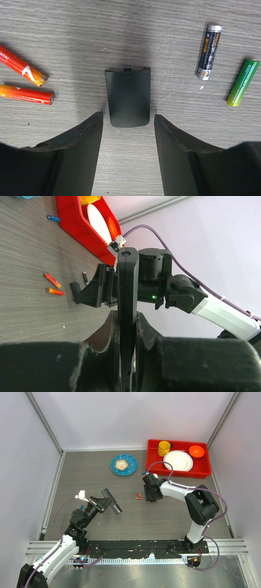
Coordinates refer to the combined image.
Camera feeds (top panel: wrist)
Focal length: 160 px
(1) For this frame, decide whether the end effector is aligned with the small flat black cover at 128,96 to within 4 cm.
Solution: yep
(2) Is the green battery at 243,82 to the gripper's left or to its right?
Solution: Right, that's it.
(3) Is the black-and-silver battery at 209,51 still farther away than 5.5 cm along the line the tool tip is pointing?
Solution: nope
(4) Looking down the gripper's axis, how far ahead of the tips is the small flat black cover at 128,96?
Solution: 1 cm ahead.
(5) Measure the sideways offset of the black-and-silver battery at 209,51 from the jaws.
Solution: Probably 6 cm right.
